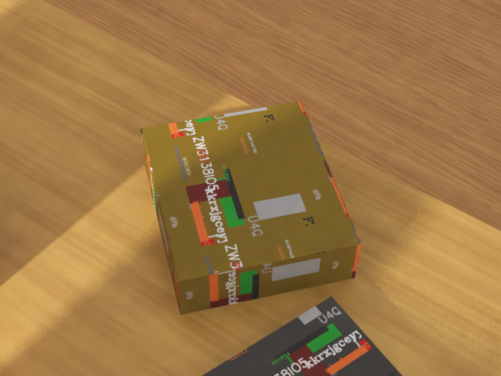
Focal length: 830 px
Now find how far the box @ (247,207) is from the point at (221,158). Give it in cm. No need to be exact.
Approx. 3 centimeters.
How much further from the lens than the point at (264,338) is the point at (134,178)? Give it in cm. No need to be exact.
Approx. 7 centimeters.
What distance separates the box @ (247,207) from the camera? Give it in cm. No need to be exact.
Approx. 36 centimeters.
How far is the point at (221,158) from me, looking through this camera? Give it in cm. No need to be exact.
Approx. 38 centimeters.
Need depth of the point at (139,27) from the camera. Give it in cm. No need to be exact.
Approx. 143 centimeters.
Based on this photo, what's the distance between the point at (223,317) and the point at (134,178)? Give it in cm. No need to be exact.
Approx. 9 centimeters.
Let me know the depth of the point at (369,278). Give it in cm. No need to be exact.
Approx. 37 centimeters.
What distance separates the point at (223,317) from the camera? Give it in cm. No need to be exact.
Approx. 36 centimeters.
